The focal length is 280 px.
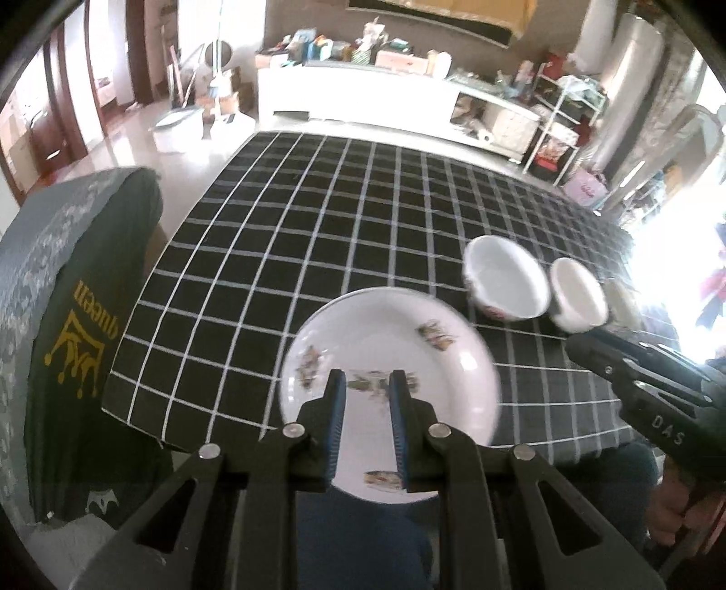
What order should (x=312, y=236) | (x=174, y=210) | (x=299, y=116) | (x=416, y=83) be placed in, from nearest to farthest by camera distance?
(x=312, y=236)
(x=174, y=210)
(x=416, y=83)
(x=299, y=116)

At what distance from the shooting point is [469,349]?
25.6cm

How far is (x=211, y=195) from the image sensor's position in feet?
1.196

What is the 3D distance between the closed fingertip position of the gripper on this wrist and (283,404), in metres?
0.100

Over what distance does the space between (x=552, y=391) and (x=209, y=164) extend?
1534mm

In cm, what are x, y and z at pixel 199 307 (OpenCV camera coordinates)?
(-18.8, 0.3, 27.0)

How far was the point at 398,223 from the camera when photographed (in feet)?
1.253

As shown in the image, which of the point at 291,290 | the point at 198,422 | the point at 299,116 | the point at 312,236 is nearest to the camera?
the point at 198,422

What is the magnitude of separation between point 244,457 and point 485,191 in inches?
21.94

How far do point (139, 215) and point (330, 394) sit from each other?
0.656 m

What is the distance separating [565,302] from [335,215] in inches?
12.90

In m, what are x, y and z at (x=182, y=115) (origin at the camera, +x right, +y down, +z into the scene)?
(-1.047, -1.074, 1.024)

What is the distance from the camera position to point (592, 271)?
422 mm

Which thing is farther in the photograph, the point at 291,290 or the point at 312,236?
the point at 312,236

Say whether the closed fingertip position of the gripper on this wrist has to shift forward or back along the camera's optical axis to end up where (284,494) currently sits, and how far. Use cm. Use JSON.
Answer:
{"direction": "back", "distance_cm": 7.9}

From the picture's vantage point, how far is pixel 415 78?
115.8 centimetres

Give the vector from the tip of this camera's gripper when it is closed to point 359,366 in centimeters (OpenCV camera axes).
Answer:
(-0.8, 2.2, 12.1)

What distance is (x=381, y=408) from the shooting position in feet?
0.769

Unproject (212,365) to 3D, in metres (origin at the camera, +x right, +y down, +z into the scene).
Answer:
(-0.154, 0.060, 0.241)

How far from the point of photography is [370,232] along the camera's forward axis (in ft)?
1.195

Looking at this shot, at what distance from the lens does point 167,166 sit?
3.491 ft

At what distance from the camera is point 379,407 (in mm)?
234

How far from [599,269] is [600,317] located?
0.761 ft

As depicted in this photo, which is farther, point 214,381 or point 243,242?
point 243,242

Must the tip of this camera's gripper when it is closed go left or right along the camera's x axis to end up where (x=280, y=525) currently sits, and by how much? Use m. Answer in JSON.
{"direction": "left", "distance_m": 0.018}

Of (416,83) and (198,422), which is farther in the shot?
(416,83)

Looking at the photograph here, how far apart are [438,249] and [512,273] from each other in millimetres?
108
